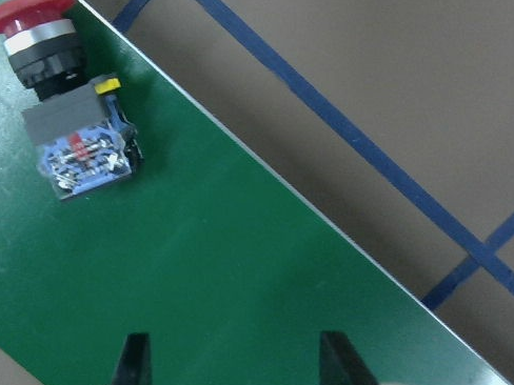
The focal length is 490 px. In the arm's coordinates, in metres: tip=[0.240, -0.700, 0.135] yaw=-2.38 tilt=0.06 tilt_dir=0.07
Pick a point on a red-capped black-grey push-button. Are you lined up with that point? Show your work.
Red-capped black-grey push-button: at (71, 115)
Where the gripper would land: (231, 296)
Error right in the picture ≈ -0.063 m
Error up in the picture ≈ 0.083 m
Picture right, in the arm's axes = (cos(yaw), sin(yaw)) = (cos(-2.38), sin(-2.38)) = (-0.724, -0.690)
Picture up, in the arm's axes = (-sin(yaw), cos(yaw)) = (0.690, -0.724)
Move = error right * picture right + error up * picture up = -0.063 * (-0.724, -0.690) + 0.083 * (0.690, -0.724) = (0.103, -0.017) m
Target = tip + move = (0.240, -0.700) + (0.103, -0.017) = (0.343, -0.717) m
Length of the move = sqrt(0.103^2 + (-0.017)^2) = 0.104 m
Lined up (within 0.02 m)? 0.104 >= 0.02, so no
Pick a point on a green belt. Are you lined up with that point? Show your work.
Green belt: at (206, 266)
Where the gripper would land: (231, 296)
Error right in the picture ≈ -0.011 m
Error up in the picture ≈ 0.015 m
Picture right, in the arm's axes = (cos(yaw), sin(yaw)) = (cos(-2.38), sin(-2.38)) = (-0.724, -0.690)
Picture up, in the arm's axes = (-sin(yaw), cos(yaw)) = (0.690, -0.724)
Move = error right * picture right + error up * picture up = -0.011 * (-0.724, -0.690) + 0.015 * (0.690, -0.724) = (0.018, -0.003) m
Target = tip + move = (0.240, -0.700) + (0.018, -0.003) = (0.258, -0.703) m
Length of the move = sqrt(0.018^2 + (-0.003)^2) = 0.018 m
Lined up (within 0.02 m)? 0.018 < 0.02, so yes
